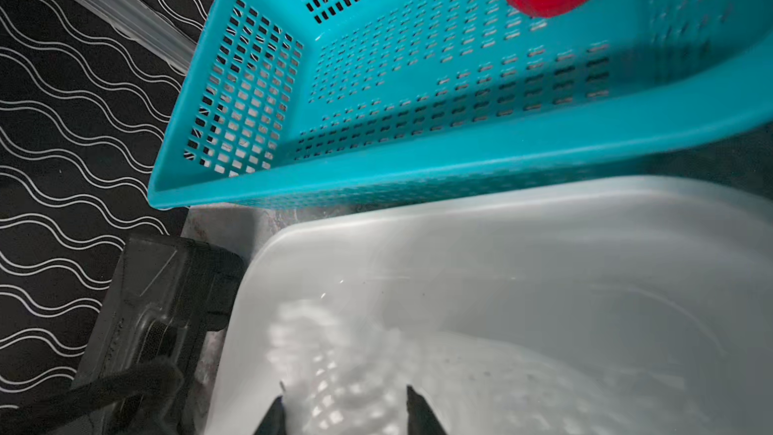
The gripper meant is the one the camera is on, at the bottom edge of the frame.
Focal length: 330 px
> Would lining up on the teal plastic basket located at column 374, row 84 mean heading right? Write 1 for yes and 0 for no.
1
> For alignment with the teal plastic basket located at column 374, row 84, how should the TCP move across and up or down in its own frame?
1.7 centimetres right, 6.0 centimetres up
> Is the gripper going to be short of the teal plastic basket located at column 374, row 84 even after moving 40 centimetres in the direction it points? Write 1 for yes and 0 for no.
0
